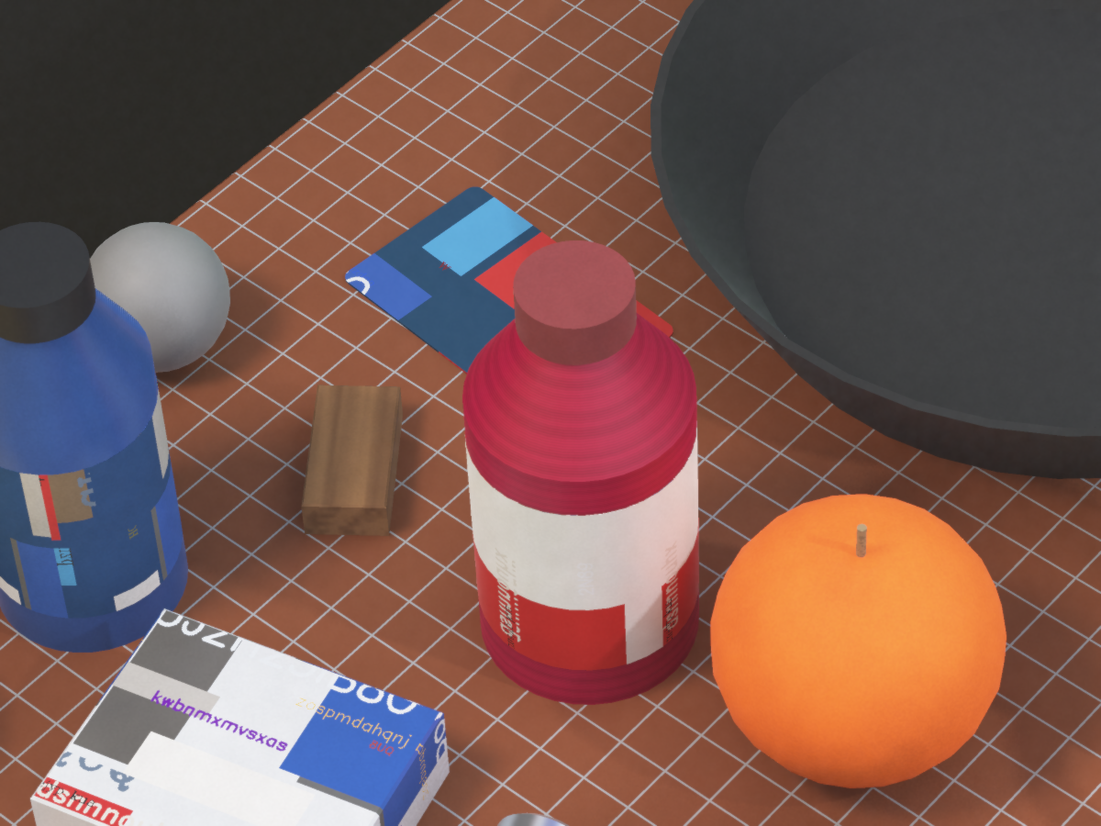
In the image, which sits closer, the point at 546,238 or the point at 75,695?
the point at 75,695

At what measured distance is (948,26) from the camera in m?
1.170

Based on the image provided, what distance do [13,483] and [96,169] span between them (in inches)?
19.59

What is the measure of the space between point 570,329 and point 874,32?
0.281 metres

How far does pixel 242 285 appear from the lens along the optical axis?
1.112 metres

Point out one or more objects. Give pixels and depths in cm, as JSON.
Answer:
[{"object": "block", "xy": [352, 461], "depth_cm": 104.8}, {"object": "bottle", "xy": [80, 455], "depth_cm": 96.5}]

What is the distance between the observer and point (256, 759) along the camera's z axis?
963mm

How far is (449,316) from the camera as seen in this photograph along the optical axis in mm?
1100

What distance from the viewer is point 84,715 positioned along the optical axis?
1.009 metres

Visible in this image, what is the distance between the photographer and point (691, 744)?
3.264 feet

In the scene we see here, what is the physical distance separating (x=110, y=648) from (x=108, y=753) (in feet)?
0.203

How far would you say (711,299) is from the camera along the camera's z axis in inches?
43.37

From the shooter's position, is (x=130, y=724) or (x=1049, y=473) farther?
(x=1049, y=473)

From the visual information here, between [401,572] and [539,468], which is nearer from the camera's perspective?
[539,468]

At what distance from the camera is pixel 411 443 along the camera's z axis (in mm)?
1069

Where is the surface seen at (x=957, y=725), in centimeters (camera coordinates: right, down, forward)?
(10.2, 7.8, 95.0)

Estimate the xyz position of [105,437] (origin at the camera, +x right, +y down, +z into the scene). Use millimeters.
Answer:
(-113, 6, 965)

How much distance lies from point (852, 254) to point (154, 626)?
0.245 meters
